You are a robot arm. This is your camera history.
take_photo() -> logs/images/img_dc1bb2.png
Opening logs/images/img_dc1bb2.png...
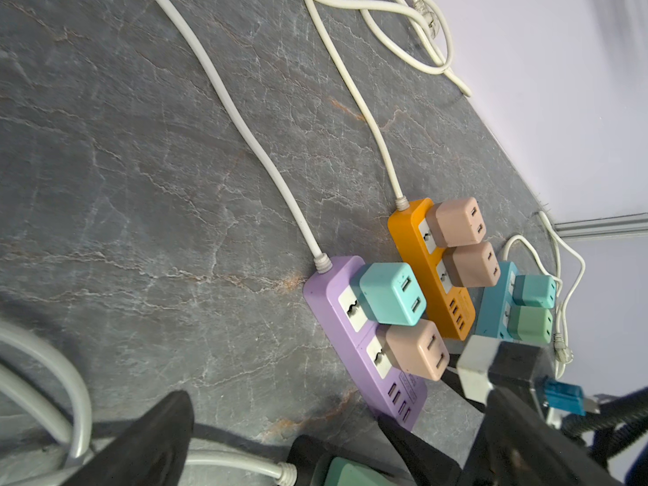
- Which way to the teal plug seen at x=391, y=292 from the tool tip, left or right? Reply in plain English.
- Relative to my fingers, the teal plug seen at x=391, y=292 is on my right.
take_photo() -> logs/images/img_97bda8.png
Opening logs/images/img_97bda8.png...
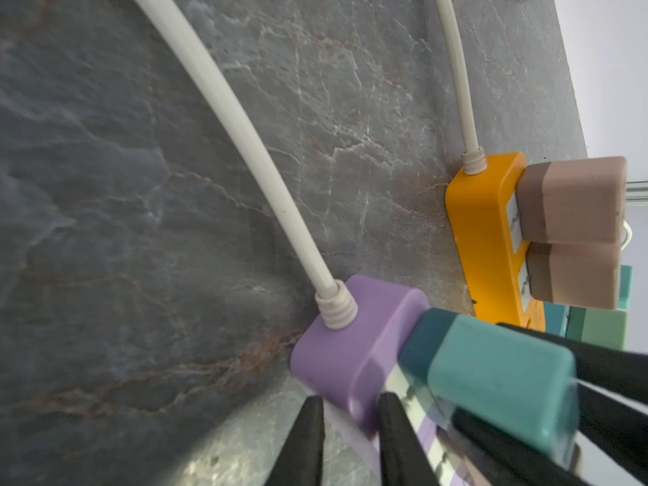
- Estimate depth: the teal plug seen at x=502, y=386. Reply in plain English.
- The photo places the teal plug seen at x=502, y=386 at a depth of 7.8 centimeters.
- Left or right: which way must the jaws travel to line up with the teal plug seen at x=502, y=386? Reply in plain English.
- Relative to the end effector, the teal plug seen at x=502, y=386 falls on the right.
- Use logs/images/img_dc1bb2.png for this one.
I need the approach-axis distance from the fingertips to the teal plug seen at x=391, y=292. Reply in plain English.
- The remaining forward travel before the fingers are even with the teal plug seen at x=391, y=292 is 11.0 centimeters.
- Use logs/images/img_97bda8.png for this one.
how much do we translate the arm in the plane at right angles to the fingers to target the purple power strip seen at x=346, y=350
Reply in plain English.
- To line the gripper up with the purple power strip seen at x=346, y=350, it should move 0.2 centimeters to the right and 1.6 centimeters up.
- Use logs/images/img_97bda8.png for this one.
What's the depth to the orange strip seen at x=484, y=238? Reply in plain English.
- Looking through the camera, the orange strip seen at x=484, y=238 is about 17.5 centimeters away.
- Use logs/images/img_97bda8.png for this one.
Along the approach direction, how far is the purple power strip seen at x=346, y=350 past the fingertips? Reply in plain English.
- Depth-wise, along the approach, the purple power strip seen at x=346, y=350 lies in front of the fingers by 0.9 centimeters.
